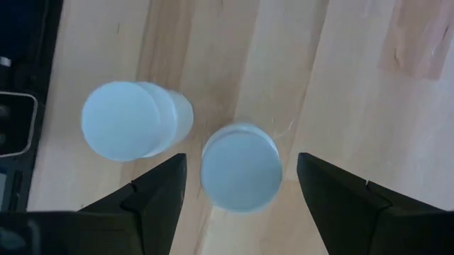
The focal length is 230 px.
Input: How far is the pill bottle at (241, 168) from the end of the gripper fingers? Tell me briefly.
Output: 10 mm away.
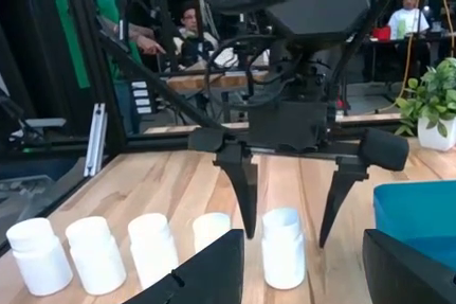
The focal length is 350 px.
Input: How far is the basket at (450, 225) from the end of the gripper fingers? Tell me briefly.
Output: 342 mm away.
